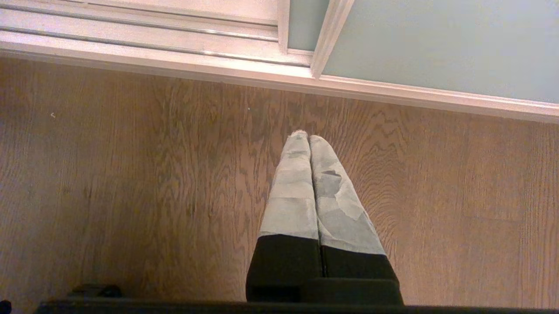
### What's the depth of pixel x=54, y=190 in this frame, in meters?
Around 0.582 meters.

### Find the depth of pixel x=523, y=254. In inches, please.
I'd say 24.3 inches.

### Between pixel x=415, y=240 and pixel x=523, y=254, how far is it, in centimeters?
Straight line: 24.8 centimeters.

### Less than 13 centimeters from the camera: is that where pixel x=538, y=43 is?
no

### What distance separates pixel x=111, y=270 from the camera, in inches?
I'd estimate 22.9 inches.

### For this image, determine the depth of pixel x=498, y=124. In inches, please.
24.3 inches, roughly.

